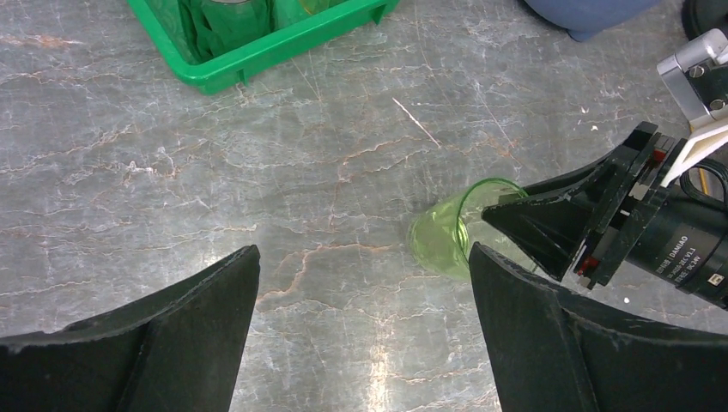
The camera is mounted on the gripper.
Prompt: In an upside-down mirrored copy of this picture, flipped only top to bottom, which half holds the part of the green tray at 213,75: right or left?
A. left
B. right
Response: A.

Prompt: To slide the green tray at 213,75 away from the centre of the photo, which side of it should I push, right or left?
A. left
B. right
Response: B.

